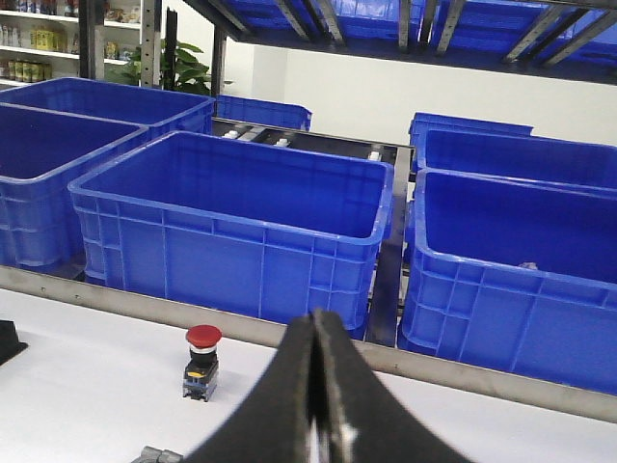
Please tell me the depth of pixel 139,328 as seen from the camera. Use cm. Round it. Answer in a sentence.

The estimated depth of pixel 139,328 from the camera is 65 cm.

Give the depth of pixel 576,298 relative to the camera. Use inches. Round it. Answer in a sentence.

Seen from the camera, pixel 576,298 lies at a depth of 21 in.

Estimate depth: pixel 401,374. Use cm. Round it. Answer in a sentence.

In camera coordinates, pixel 401,374 has a depth of 61 cm.

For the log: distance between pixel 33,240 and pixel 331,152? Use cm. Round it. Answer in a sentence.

The distance from pixel 33,240 to pixel 331,152 is 94 cm.

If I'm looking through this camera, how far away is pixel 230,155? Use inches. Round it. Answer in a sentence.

Looking through the camera, pixel 230,155 is about 35 in away.

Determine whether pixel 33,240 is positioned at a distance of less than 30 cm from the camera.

No

